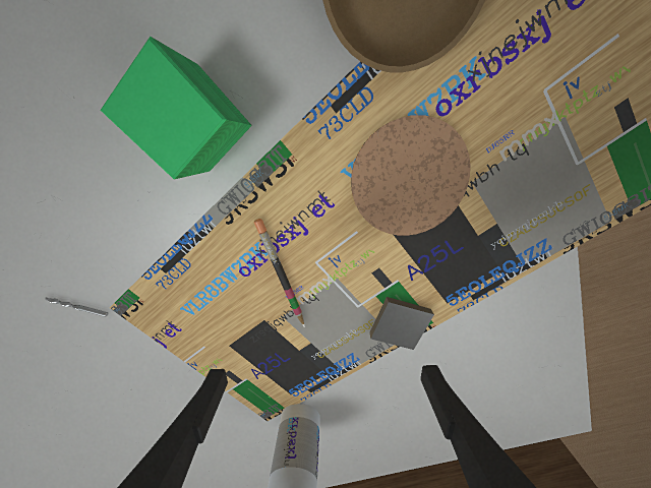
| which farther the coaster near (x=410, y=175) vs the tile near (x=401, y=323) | The tile. |
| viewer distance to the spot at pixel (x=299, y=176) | 18.8 cm. |
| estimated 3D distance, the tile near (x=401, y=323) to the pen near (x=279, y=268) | 12.5 cm. |
